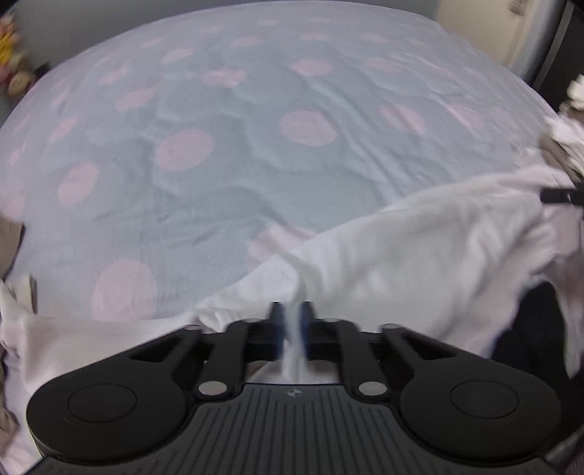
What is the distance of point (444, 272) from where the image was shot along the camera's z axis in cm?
18.1

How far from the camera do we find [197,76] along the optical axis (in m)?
0.362

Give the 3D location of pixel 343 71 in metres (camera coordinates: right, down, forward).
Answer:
(0.083, -0.284, 0.382)

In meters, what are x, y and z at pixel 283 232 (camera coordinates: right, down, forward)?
(-0.009, -0.008, 0.227)

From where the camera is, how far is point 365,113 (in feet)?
1.057

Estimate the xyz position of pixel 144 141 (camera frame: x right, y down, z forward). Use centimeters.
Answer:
(-18.5, -12.5, 28.1)

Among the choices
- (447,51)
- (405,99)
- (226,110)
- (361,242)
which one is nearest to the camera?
(361,242)

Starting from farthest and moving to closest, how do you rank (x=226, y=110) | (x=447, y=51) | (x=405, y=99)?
(x=447, y=51) → (x=405, y=99) → (x=226, y=110)

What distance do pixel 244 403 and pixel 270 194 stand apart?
0.686 feet

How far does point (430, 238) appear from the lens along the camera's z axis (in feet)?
0.624

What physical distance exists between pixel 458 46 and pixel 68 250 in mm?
1105

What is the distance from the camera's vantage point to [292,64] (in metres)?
0.388

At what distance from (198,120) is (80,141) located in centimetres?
19.9

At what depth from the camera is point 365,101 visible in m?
0.338

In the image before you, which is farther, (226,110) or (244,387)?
(226,110)

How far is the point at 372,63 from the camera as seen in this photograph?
0.415 metres

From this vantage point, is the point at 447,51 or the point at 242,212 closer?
the point at 242,212

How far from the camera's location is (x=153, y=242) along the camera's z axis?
0.217 meters

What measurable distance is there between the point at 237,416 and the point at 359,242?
14.6 centimetres

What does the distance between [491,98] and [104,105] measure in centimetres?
77.4

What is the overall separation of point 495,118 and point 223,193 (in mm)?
511

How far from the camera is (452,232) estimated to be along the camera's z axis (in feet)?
0.632

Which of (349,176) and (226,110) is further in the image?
(226,110)
